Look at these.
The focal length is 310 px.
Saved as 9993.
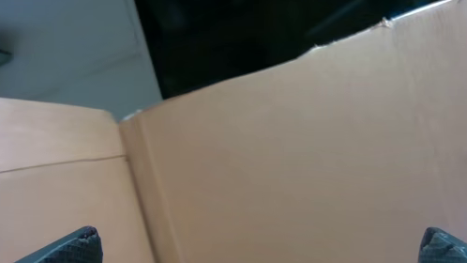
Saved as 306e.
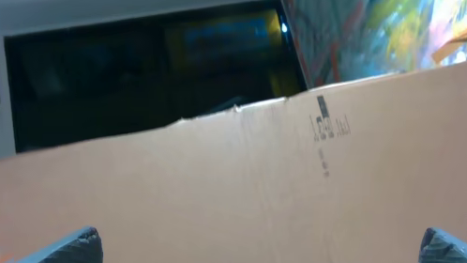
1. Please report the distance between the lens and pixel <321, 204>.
About 0.80 m
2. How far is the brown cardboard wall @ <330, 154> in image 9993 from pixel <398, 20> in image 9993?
About 0.32 m
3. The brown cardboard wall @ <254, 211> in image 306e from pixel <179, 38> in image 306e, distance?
About 2.33 m
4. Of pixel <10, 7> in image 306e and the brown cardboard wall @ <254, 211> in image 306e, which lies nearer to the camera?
The brown cardboard wall @ <254, 211> in image 306e
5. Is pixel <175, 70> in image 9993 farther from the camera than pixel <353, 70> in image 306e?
Yes
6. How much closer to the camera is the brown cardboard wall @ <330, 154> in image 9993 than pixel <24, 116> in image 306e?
1.90 m
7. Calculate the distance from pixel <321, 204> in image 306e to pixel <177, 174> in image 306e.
About 0.39 m
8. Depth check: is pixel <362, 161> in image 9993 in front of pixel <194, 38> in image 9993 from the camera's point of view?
Yes
